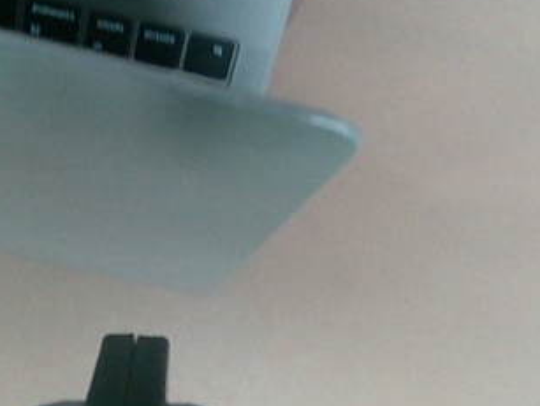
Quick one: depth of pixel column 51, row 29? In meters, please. Its depth is about 0.24 m.
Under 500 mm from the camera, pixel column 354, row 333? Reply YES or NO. YES
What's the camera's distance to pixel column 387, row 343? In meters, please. Close to 0.34 m.
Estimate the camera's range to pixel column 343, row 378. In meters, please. It's roughly 0.36 m from the lens.
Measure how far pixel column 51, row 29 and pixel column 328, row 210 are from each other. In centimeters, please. Straight line: 14 cm.
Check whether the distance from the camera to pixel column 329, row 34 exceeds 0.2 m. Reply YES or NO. YES
